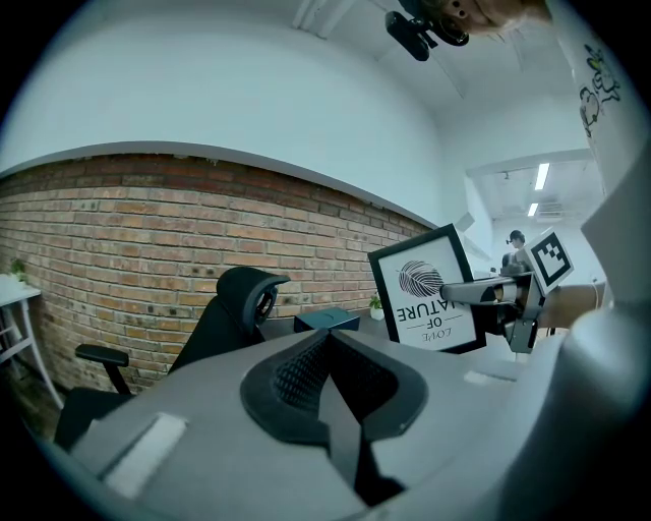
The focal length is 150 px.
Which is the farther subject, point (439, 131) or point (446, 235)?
point (439, 131)

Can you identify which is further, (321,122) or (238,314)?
(321,122)

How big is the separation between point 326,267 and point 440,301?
61.7 cm

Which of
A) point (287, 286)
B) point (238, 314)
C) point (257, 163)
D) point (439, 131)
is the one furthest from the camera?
point (439, 131)

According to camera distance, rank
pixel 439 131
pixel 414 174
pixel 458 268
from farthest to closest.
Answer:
pixel 439 131 > pixel 414 174 > pixel 458 268

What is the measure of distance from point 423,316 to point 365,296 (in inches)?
29.48

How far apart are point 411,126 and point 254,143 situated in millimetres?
1287

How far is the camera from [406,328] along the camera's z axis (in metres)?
0.227

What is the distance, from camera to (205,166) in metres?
0.487

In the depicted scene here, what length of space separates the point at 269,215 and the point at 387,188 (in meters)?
0.665

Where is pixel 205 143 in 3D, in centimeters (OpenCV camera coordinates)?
(-42.8, -39.7, 38.0)

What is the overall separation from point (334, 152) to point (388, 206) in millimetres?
469

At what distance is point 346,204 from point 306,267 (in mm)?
422

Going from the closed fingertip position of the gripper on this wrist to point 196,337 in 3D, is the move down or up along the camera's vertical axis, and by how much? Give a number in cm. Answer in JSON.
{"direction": "down", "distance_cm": 23.4}

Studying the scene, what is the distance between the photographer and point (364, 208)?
91.6cm

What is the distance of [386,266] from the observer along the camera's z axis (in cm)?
25.2

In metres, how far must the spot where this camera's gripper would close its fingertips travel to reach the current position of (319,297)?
0.690

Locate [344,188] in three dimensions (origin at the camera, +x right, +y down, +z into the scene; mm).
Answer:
(83, -345, 738)

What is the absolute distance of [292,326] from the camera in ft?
2.032

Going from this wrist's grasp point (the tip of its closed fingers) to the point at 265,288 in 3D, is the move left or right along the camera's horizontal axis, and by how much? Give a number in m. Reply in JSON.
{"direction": "left", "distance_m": 0.131}

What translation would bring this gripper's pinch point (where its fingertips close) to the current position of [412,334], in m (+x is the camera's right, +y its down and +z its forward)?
(0.132, 0.075, 0.110)

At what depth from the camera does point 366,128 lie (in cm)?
72.7

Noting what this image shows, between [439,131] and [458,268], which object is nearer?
[458,268]

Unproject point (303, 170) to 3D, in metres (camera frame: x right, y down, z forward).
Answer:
(-0.102, -0.362, 0.589)

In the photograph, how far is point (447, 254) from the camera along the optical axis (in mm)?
205

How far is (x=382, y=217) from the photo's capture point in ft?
3.290

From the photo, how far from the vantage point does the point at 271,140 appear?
49.4 cm
